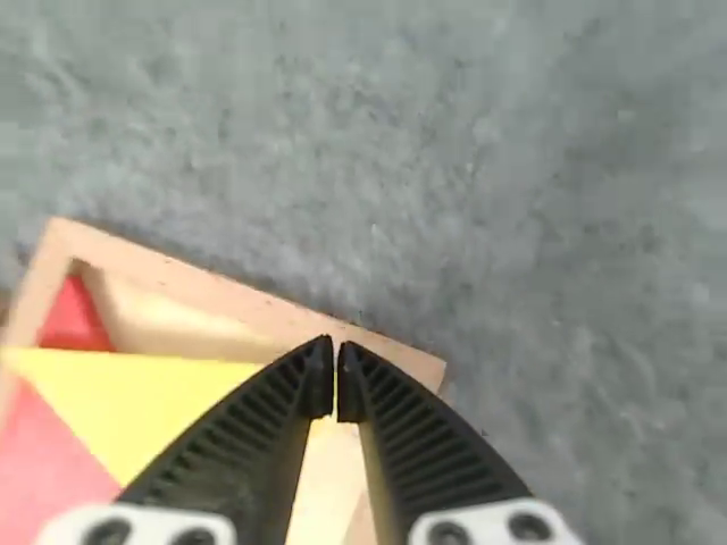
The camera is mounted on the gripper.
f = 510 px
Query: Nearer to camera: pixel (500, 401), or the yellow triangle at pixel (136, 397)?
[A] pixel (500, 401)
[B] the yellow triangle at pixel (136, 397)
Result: [B]
